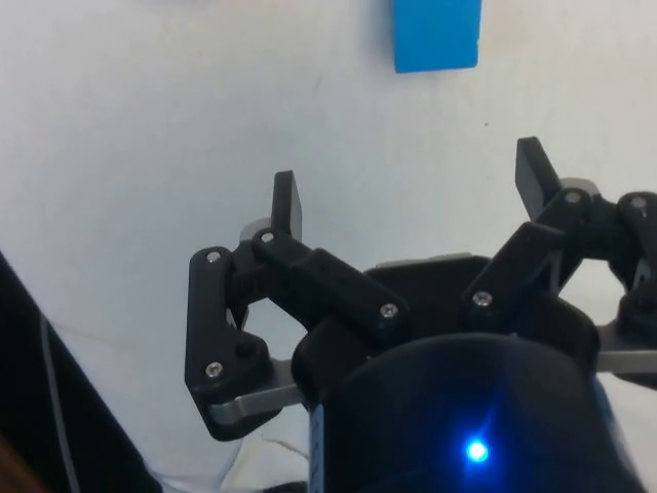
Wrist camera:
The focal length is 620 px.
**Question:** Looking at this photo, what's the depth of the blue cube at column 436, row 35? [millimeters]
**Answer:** ~359 millimeters

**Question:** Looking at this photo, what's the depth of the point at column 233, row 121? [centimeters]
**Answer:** ~45.8 centimeters

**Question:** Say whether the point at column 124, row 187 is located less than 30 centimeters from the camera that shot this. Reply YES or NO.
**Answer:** NO

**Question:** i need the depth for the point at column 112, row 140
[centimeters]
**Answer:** ~47.4 centimeters

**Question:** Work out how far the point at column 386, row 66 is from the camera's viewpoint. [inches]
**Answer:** ~16.7 inches

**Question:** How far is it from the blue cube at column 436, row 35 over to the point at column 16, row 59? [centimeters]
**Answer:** ~28.8 centimeters

